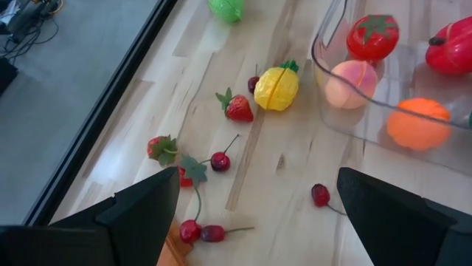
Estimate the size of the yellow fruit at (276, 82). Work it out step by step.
True size ≈ 5.1 cm
Opposite edges: (276, 67), (276, 109)
Size in the image = 109 - 67 = 42 px
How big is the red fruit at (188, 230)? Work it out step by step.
True size ≈ 2.4 cm
Opposite edges: (182, 223), (198, 240)
Size in the image = √((198 - 182)² + (240 - 223)²) = 23 px
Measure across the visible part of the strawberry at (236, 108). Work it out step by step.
True size ≈ 4.6 cm
Opposite edges: (227, 89), (243, 121)
Size in the image = √((243 - 227)² + (121 - 89)²) = 36 px
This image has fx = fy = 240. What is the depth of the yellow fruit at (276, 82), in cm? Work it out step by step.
Depth = focal length · true size / size in the image = 240 · 5.1 / 42 = 29.1 cm
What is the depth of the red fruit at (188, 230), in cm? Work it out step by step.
Depth = focal length · true size / size in the image = 240 · 2.4 / 23 = 25.0 cm
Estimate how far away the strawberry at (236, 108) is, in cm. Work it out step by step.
Depth = focal length · true size / size in the image = 240 · 4.6 / 36 = 30.7 cm
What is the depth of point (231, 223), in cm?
26.1
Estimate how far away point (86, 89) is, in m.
1.831
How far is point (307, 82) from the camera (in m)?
0.314
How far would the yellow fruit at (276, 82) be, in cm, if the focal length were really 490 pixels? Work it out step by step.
Depth = focal length · true size / size in the image = 490 · 5.1 / 42 = 59.5 cm
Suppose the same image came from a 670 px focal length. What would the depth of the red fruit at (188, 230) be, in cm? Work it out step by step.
Depth = focal length · true size / size in the image = 670 · 2.4 / 23 = 69.9 cm
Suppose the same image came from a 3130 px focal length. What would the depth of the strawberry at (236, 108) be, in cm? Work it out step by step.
Depth = focal length · true size / size in the image = 3130 · 4.6 / 36 = 399.9 cm
